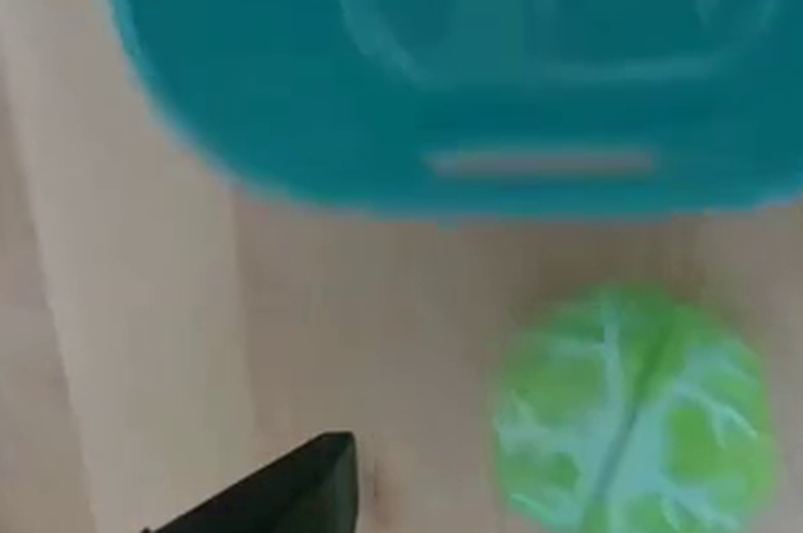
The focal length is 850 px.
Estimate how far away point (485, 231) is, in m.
0.170
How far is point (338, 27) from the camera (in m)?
0.152
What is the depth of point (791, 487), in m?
0.179
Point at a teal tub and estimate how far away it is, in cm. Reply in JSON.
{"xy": [456, 30], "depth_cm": 15.5}
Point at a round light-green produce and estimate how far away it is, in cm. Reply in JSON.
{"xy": [636, 458], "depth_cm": 13.5}
